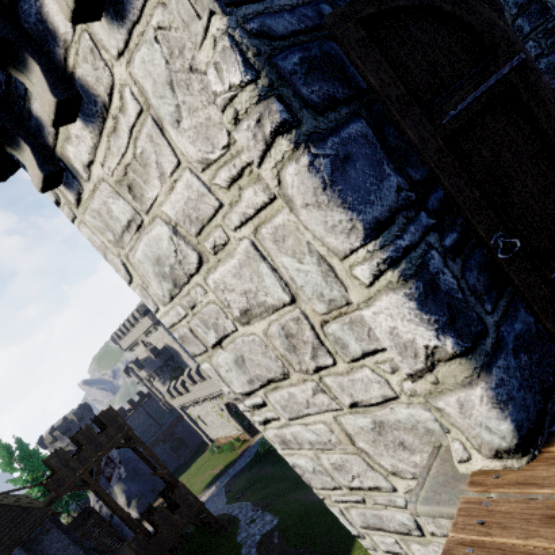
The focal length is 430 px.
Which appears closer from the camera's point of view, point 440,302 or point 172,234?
point 440,302

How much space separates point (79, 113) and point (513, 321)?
3.47 meters

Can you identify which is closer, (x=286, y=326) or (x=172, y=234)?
(x=286, y=326)

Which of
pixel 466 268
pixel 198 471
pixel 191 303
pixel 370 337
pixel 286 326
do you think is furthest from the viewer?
pixel 198 471

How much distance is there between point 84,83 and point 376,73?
2.10 metres

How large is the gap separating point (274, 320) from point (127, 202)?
160cm

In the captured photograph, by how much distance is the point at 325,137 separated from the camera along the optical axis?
2247 millimetres

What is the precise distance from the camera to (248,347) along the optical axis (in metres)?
3.99

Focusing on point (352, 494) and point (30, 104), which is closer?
point (30, 104)

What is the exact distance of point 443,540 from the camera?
3826 mm

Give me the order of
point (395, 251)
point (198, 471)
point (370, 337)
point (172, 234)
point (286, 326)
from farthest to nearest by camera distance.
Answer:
point (198, 471) > point (172, 234) > point (286, 326) > point (370, 337) > point (395, 251)

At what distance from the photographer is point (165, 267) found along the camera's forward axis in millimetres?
4077

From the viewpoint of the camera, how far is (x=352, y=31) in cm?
238

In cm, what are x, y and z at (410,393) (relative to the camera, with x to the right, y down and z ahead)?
(95, 82, 295)

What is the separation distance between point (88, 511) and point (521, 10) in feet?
180

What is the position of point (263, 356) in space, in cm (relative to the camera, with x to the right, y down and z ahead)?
(-11, 72, 392)

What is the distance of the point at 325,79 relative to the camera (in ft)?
7.92

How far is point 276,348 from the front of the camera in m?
3.70

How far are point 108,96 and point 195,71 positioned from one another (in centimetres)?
94

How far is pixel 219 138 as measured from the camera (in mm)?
2746

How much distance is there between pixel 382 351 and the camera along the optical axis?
9.50 ft

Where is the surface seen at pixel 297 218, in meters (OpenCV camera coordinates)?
(0.12, -0.32, 2.42)

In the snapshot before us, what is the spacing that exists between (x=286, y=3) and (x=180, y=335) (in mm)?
3276
